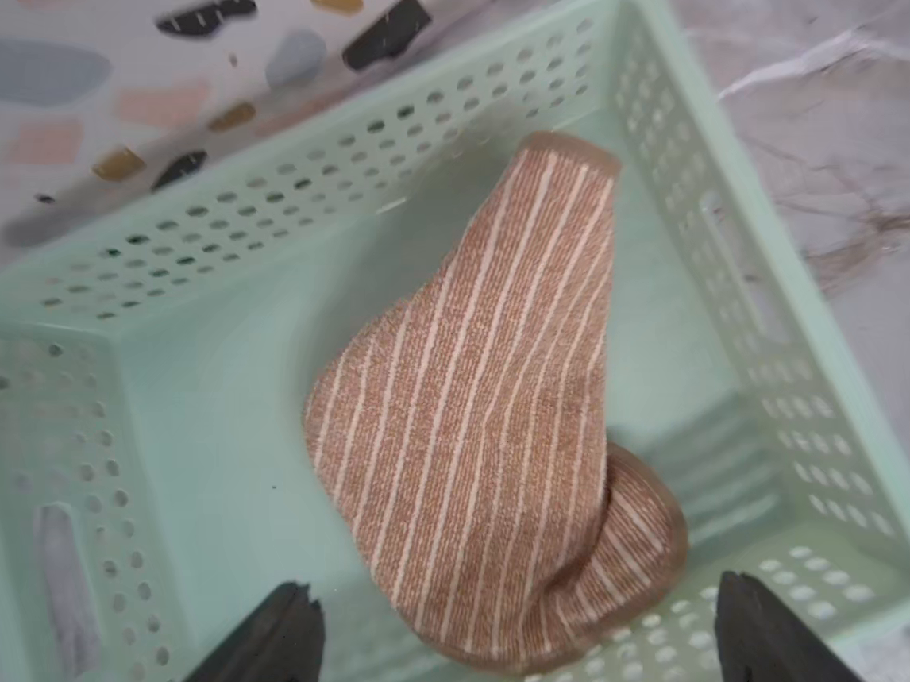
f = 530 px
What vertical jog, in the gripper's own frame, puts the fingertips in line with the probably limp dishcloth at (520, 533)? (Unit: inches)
4.4 in down
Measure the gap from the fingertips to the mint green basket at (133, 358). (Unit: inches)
11.5 in
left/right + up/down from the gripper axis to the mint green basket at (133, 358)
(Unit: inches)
8.4 in left and 2.9 in down
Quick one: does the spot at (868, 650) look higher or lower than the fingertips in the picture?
lower
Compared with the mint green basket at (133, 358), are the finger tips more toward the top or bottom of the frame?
bottom
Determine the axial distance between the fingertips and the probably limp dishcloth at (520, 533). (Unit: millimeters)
107 mm
